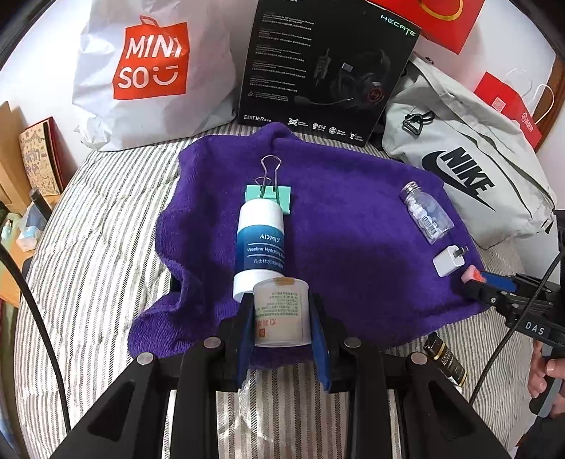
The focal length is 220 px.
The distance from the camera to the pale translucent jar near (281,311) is 9.4 cm.
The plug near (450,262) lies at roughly 19.8 cm from the camera.
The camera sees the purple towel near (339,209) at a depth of 23.2 cm.
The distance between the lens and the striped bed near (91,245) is 15.6 cm.
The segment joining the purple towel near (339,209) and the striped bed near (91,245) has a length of 25.7 cm.
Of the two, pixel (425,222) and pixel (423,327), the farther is pixel (425,222).
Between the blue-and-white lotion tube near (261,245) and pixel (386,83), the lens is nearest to the blue-and-white lotion tube near (261,245).
